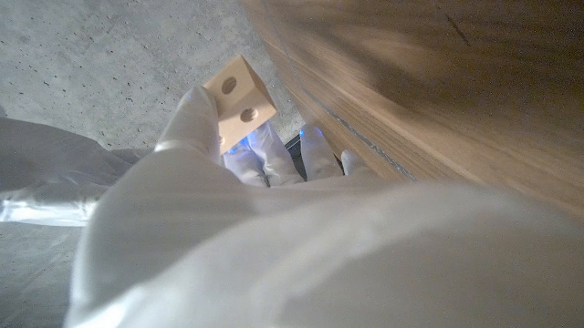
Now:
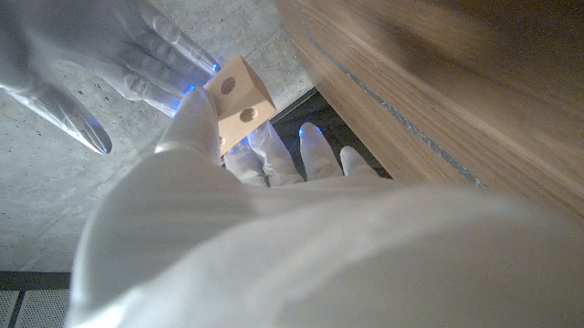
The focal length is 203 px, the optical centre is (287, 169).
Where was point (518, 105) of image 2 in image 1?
[490, 156]
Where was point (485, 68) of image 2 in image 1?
[455, 124]
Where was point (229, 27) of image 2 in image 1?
hidden
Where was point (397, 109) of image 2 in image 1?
[385, 152]
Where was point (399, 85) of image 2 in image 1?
[384, 131]
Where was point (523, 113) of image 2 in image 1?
[495, 163]
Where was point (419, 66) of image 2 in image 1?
[399, 118]
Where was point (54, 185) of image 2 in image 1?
[46, 232]
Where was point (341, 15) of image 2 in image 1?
[327, 72]
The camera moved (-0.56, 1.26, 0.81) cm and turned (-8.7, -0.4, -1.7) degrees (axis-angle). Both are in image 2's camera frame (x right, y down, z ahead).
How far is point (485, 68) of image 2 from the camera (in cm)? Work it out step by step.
Same point in image 1: (455, 124)
Lens distortion: small, but non-square pixels can throw off triangulation
Depth: about 13.8 cm
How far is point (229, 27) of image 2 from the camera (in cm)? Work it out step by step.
Same point in image 1: hidden, so can't triangulate
Depth: about 59.3 cm
